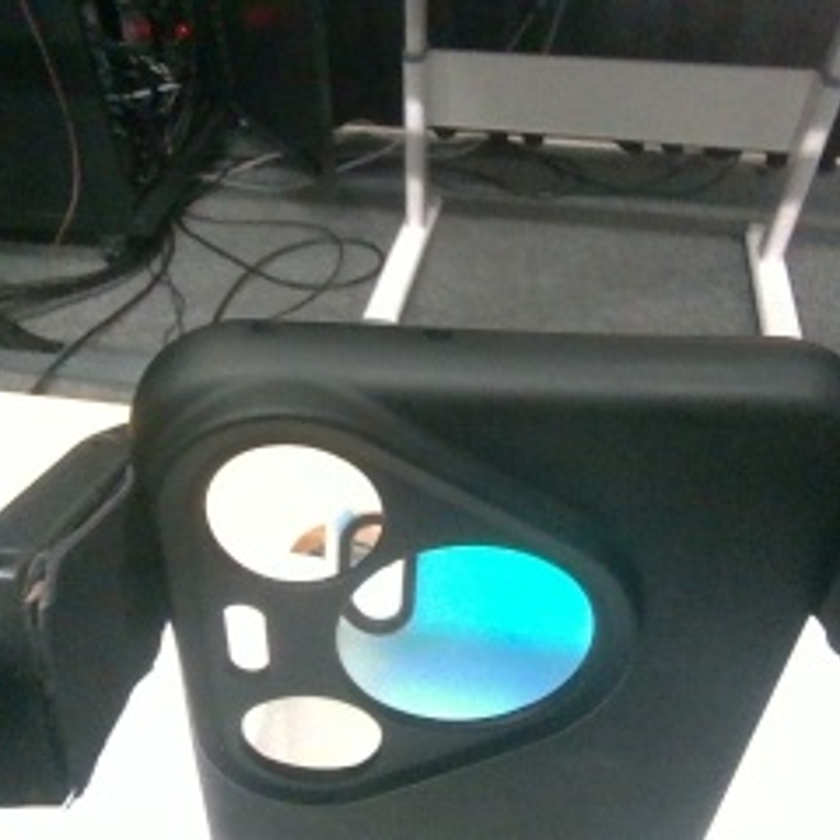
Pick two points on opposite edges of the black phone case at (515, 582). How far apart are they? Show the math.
Actual span ≈ 7.2 cm
Opposite edges: (166, 582), (827, 582)
Span in the image = 827 - 166 = 661 px
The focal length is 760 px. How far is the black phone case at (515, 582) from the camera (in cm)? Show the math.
Depth = focal length × actual span / span in the image = 760 × 7.2 / 661 = 8.3 cm
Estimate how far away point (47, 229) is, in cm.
154.3
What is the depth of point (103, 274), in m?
1.579
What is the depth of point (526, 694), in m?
0.088
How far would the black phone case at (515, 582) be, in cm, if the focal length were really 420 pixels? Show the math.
Depth = focal length × actual span / span in the image = 420 × 7.2 / 661 = 4.6 cm
